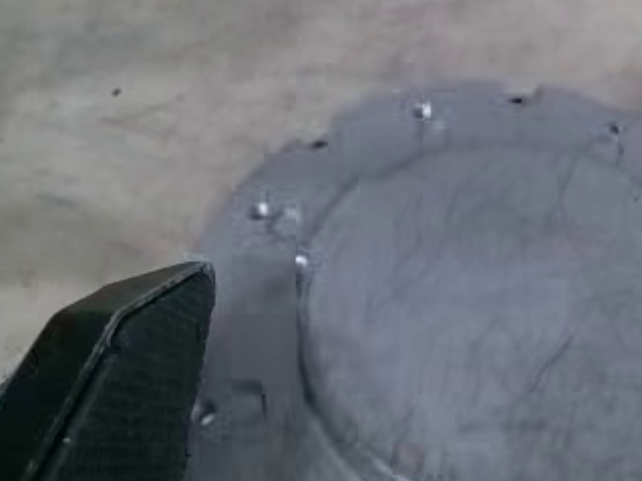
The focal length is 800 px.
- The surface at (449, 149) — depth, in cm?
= 11.5
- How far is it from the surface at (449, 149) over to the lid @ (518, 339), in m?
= 0.032
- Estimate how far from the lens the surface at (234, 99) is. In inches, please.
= 7.0
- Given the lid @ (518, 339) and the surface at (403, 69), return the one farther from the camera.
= surface at (403, 69)
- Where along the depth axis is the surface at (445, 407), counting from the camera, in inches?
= 3.7
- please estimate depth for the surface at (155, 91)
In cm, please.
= 18.3
